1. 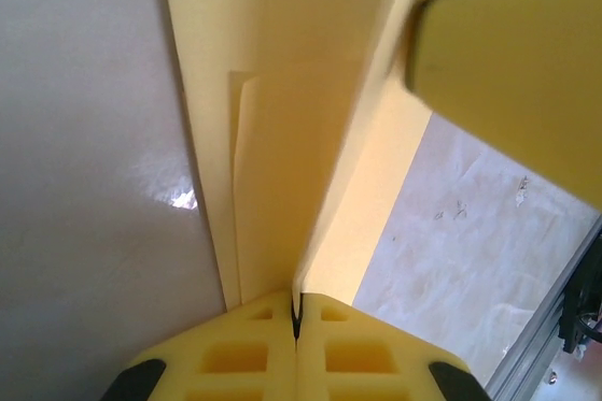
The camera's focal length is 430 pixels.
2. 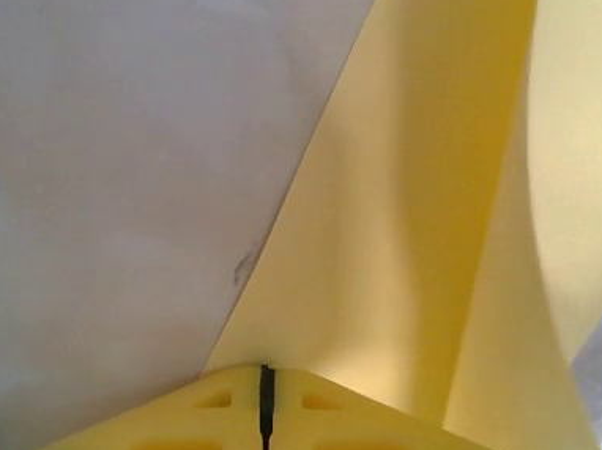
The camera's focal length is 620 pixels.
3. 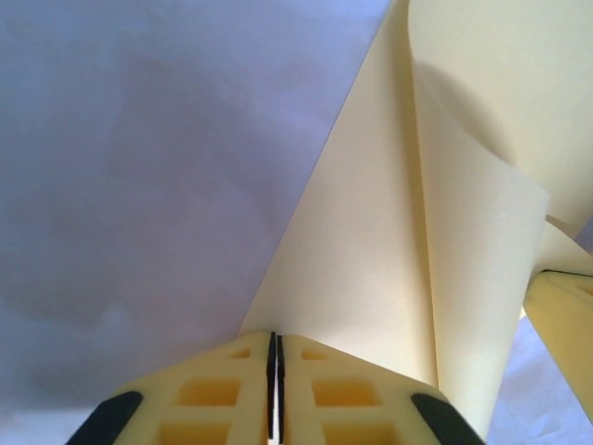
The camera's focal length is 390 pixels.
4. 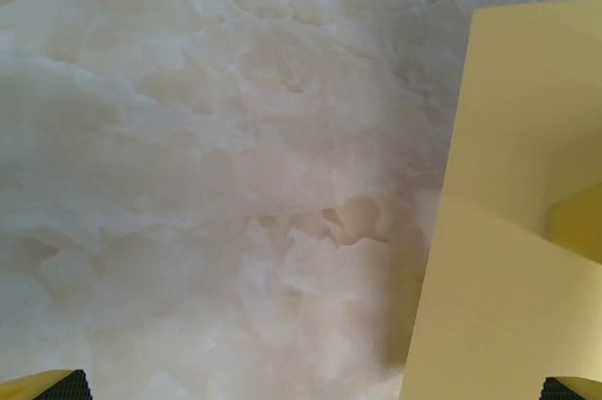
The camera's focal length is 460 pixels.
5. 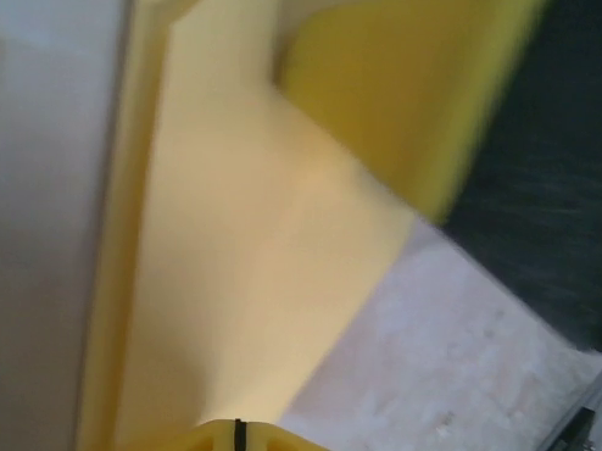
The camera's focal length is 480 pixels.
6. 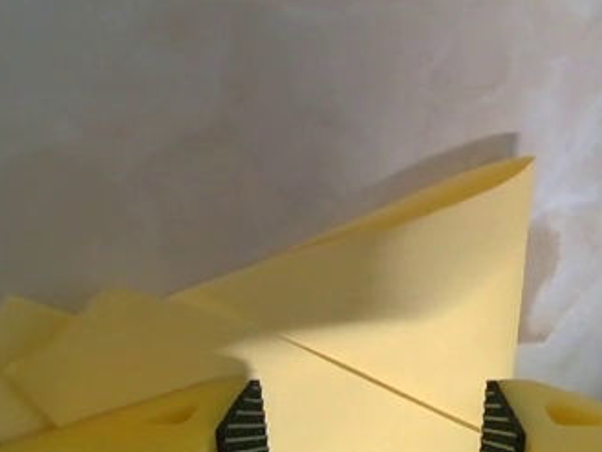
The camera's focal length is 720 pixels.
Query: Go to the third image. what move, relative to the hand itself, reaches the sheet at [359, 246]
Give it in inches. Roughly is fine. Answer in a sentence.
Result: Move 1 inch to the right, 1 inch up and 0 inches forward.
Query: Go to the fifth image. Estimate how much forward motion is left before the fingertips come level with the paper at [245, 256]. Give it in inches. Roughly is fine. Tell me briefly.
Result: 1 inch in the pointing direction.
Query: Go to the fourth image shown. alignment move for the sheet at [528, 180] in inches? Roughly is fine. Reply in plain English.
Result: 3 inches to the right and 0 inches up, then it's aligned.
